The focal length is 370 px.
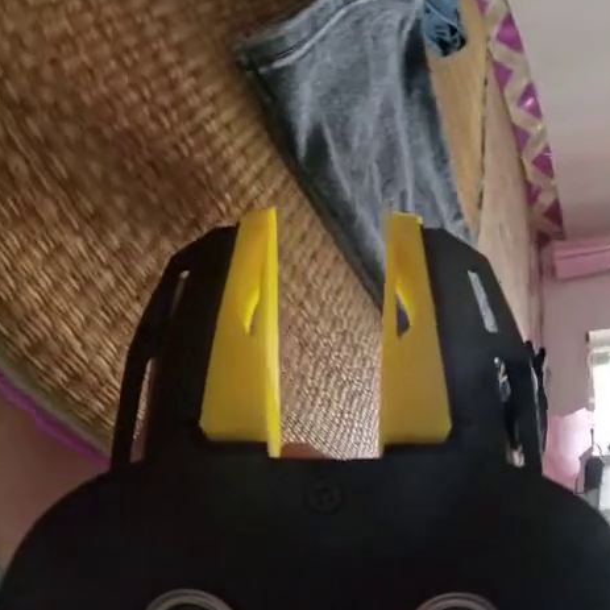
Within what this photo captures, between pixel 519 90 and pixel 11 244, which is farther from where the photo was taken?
pixel 519 90

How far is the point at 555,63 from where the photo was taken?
6.480 ft

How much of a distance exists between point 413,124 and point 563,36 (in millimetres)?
2657

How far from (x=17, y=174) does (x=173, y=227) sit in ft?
0.330

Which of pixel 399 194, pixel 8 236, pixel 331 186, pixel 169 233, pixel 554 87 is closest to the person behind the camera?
pixel 8 236

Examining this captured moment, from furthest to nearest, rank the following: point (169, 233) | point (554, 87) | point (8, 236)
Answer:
point (554, 87) > point (169, 233) > point (8, 236)

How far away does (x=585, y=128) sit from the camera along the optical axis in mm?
2241

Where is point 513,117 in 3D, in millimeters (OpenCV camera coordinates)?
(1699, -1439, 2435)

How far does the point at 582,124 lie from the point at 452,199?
9.188 feet

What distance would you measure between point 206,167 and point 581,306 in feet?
11.461

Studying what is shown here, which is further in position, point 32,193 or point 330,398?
point 330,398

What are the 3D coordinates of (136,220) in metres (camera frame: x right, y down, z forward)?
(-0.102, -0.046, 0.207)

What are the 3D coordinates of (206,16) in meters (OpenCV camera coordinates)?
(-0.084, -0.221, 0.228)

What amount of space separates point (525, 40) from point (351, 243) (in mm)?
2869

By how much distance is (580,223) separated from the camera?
290.4cm

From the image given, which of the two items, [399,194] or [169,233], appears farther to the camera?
[399,194]

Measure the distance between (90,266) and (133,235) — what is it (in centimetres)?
3.4

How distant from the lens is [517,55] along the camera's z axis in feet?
6.704

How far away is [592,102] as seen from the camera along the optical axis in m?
2.052

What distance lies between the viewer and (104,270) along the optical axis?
0.193 metres

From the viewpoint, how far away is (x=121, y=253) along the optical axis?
7.90 inches

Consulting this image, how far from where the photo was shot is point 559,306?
9.383ft

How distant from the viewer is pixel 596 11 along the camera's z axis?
1508mm
